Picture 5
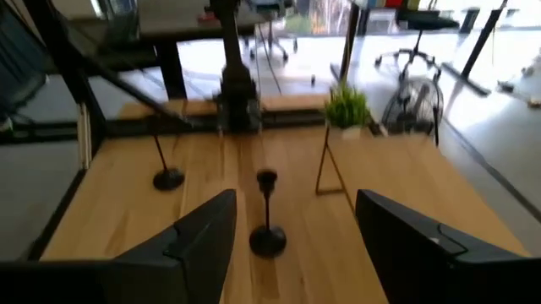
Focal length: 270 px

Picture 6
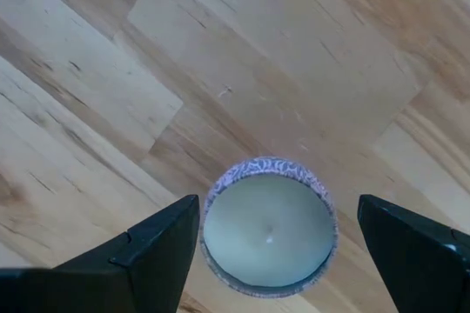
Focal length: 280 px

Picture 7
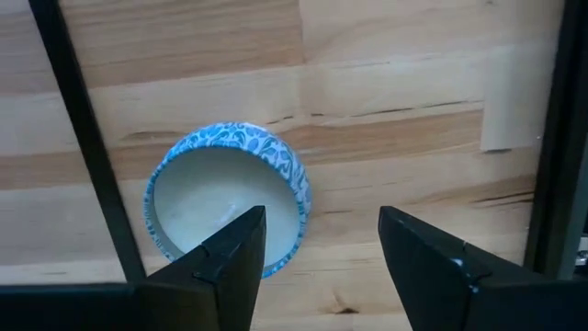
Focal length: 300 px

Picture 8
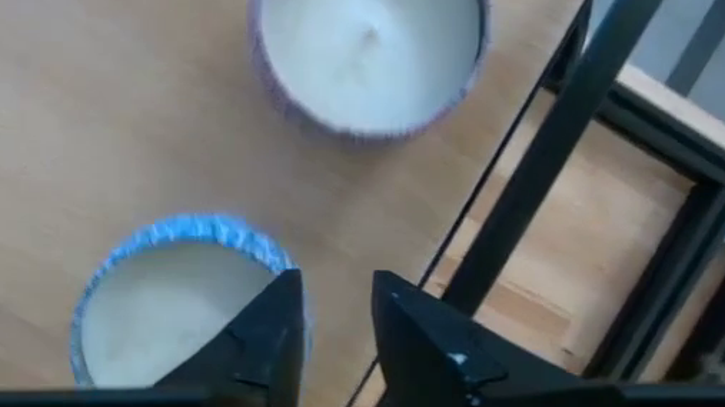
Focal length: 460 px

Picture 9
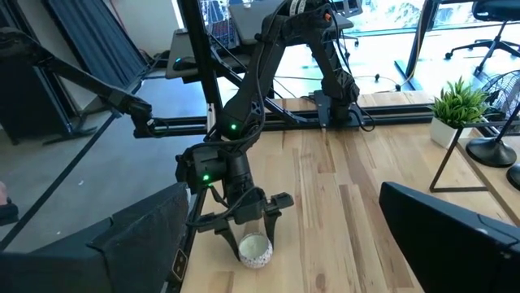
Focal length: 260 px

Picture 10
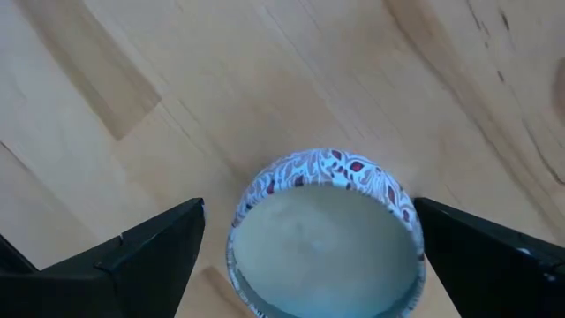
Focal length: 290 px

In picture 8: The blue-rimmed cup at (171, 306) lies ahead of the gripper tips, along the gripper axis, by 1.1 cm.
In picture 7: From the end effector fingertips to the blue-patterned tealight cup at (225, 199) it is 3.9 cm.
